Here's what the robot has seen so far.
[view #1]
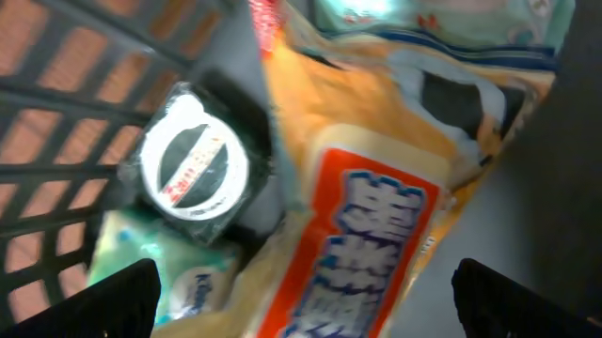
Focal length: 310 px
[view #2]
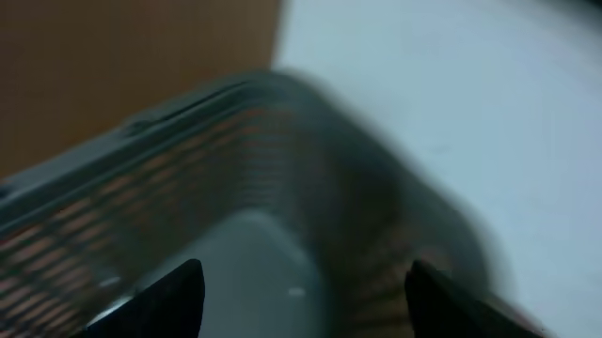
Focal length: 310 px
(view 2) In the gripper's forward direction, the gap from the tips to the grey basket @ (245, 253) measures 266 millimeters.
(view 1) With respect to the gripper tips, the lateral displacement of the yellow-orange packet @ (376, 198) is 21 millimeters right.
